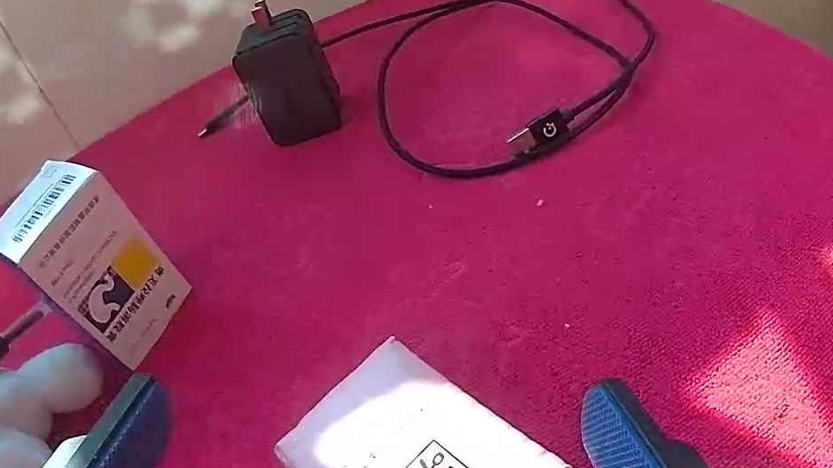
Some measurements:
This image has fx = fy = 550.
[request] If the robot turned its wrist camera as little as possible so that the black adapter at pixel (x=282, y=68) ended up dead centre, would it turn right or left?
[reply] left
[request] If you counted objects on each side of the photo's vertical midline, which side's count, left or right, would include the black adapter?
[reply] left
